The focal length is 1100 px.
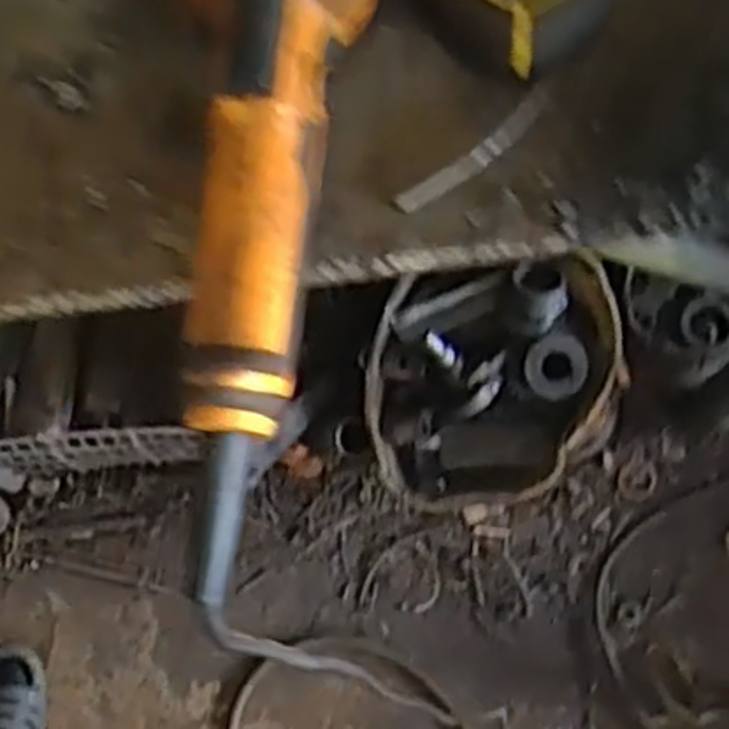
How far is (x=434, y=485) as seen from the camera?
1103mm

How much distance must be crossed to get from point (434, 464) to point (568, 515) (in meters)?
0.189

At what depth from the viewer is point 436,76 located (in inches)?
14.73

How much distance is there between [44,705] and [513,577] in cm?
53.9

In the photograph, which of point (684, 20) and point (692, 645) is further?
point (692, 645)

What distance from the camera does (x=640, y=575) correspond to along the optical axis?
1184mm

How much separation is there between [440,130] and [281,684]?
91.4cm

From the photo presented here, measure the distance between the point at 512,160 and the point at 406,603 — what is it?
896 mm

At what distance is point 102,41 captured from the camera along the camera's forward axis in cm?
38.3

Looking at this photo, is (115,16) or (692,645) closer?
(115,16)

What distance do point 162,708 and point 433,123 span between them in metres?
0.961

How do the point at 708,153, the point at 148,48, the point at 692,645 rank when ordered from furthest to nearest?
the point at 692,645 → the point at 148,48 → the point at 708,153

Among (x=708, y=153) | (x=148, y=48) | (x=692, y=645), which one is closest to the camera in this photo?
(x=708, y=153)

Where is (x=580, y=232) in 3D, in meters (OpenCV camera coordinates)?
(0.068, -0.041, 0.359)

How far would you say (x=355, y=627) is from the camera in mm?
1176

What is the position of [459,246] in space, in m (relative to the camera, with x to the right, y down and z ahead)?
(0.030, -0.037, 0.361)

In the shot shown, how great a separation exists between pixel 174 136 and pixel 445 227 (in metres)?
0.094

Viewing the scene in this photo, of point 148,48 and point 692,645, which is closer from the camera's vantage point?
point 148,48

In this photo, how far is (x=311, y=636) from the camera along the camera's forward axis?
3.844ft

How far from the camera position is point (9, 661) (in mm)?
1147

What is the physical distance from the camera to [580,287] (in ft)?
3.503

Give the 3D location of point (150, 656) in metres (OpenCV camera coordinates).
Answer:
(-0.240, 0.326, 1.188)

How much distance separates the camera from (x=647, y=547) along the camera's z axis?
1.192m
